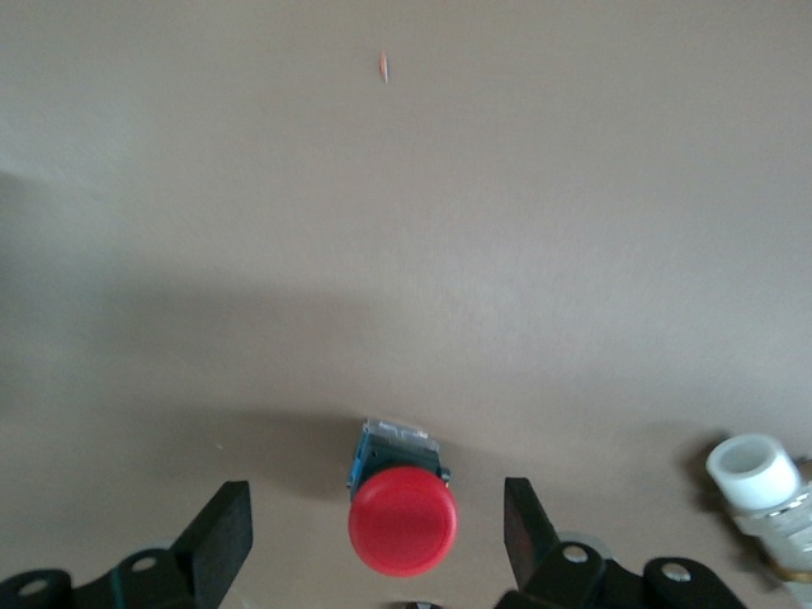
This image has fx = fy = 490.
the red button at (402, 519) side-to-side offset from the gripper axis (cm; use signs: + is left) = -0.8
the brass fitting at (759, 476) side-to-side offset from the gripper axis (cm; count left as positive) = -17.0
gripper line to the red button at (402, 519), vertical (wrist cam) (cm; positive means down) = 0.8
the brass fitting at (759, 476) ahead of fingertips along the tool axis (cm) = 5.7
